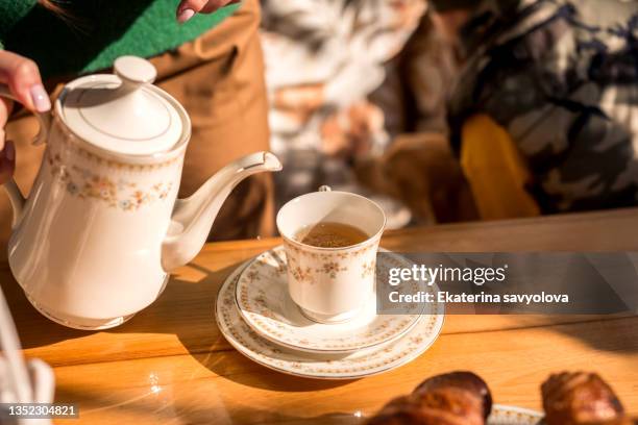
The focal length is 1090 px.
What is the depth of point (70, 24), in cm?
95.7
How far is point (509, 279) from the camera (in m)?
0.90
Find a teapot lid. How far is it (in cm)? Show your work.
Position in the image: (123, 109)
Edge pixels: (60, 96), (189, 125)
Size in the image = √((189 - 60)² + (125 - 96)²) = 132 px
Physical size ≈ 8.8 cm
Distance from the camera = focal length · physical size / size in the image = 1090 · 8.8 / 132 = 72.7 cm
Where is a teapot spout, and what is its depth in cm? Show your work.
Position in the image: (206, 208)
Edge pixels: (162, 267), (259, 152)
Size in the image = √((259 - 162)² + (267 - 152)²) = 150 px
Physical size ≈ 11.0 cm
Distance from the camera = focal length · physical size / size in the image = 1090 · 11.0 / 150 = 79.9 cm
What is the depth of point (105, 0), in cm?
95.8
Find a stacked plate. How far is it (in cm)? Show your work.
Position in the image: (315, 342)
Edge pixels: (217, 308), (430, 344)
Size in the image = √((430 - 217)² + (344 - 308)²) = 216 px
Physical size ≈ 16.1 cm
Distance from the camera = focal length · physical size / size in the image = 1090 · 16.1 / 216 = 81.2 cm
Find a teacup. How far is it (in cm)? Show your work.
Position in the image: (330, 267)
Edge pixels: (328, 188), (330, 322)
Size in the image = √((330 - 328)² + (322 - 188)²) = 134 px
Physical size ≈ 10.0 cm
Distance from the camera = focal length · physical size / size in the image = 1090 · 10.0 / 134 = 81.3 cm
